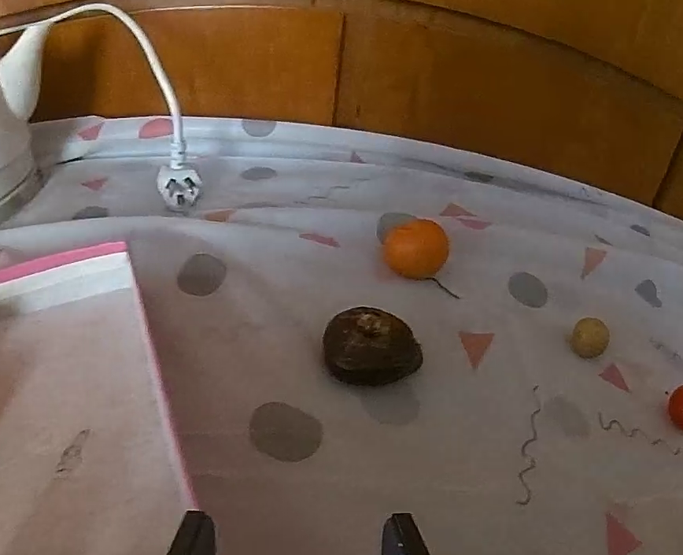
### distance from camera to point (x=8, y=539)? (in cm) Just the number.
12.8

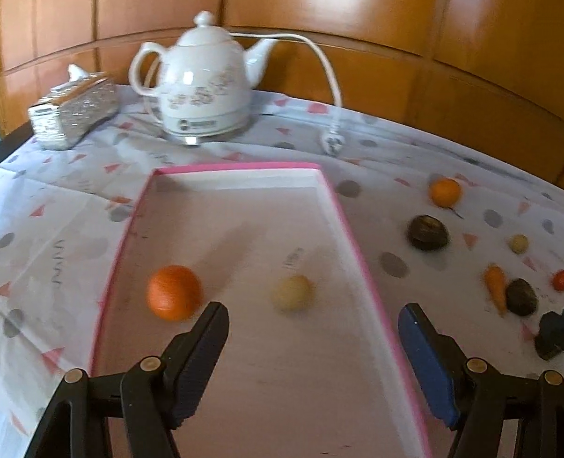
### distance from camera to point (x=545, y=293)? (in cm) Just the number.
23.0

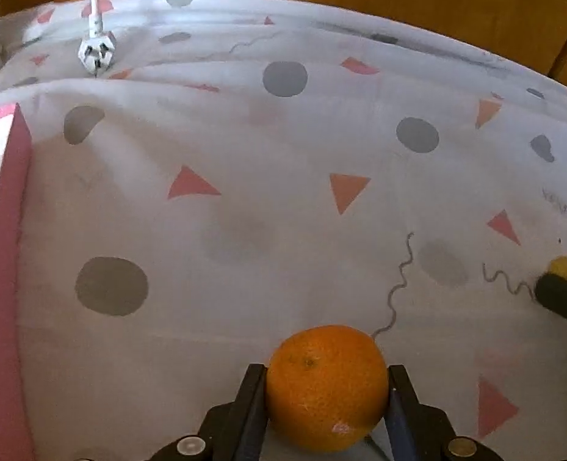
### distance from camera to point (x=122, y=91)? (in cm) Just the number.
21.6

